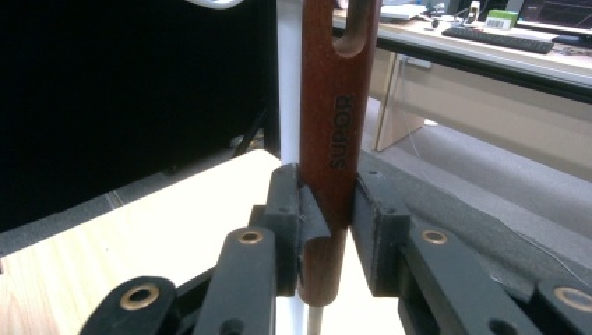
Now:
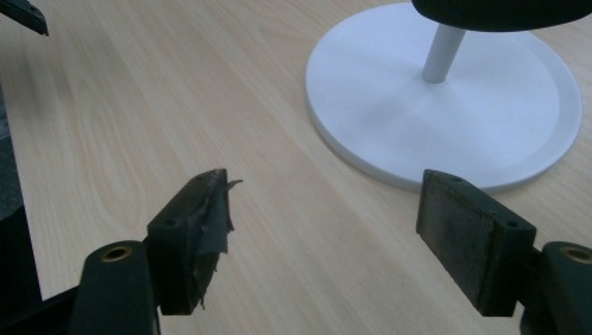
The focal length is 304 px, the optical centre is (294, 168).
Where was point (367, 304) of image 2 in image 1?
out of view
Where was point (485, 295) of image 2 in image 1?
on the gripper
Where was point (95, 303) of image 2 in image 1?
on the gripper
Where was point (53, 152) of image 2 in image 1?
out of view
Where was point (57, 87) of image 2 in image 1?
out of view
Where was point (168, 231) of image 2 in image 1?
on the gripper
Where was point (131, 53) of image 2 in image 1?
out of view
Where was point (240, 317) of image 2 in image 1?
out of view
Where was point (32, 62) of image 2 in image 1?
out of view
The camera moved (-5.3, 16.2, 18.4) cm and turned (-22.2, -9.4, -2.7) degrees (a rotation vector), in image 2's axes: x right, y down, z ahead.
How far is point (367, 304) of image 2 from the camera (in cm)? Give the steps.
In image 1: out of view, so can't triangulate
Depth ≈ 17.4 cm
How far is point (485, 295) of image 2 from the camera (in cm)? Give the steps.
In image 1: it moves with the camera, so can't triangulate
Depth ≈ 7.2 cm
